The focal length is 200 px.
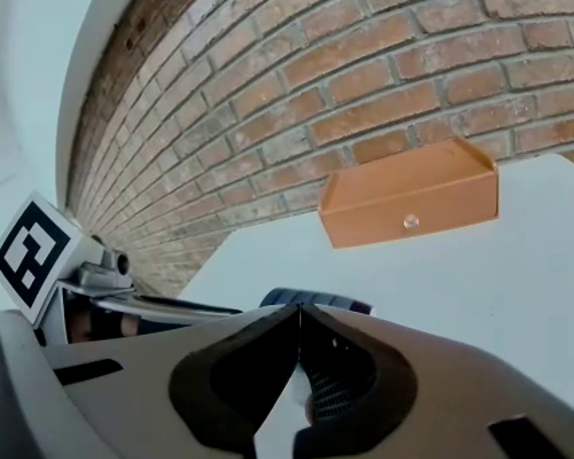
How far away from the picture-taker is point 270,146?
0.394 meters

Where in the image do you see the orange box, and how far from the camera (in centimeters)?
(411, 201), 22.1 centimeters

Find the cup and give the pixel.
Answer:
(316,299)

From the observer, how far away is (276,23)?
0.793ft

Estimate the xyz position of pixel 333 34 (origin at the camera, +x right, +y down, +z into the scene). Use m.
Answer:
(0.071, -0.305, 0.228)

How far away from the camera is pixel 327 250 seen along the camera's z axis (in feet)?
1.063

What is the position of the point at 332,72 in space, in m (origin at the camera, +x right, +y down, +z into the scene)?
(0.073, -0.255, 0.269)

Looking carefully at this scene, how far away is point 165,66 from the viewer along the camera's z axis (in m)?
0.352

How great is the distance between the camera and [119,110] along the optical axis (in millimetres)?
490

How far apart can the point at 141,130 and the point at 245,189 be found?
1.310 ft

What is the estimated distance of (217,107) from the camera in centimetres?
38.0

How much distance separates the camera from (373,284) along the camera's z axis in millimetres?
231

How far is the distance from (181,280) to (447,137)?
125.5 cm

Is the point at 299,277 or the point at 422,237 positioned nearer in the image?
the point at 422,237

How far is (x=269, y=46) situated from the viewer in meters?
0.271

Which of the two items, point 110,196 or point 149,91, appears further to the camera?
point 110,196

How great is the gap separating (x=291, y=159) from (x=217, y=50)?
10.76 inches

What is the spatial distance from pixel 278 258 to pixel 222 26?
46.3cm

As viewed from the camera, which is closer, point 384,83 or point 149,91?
point 384,83
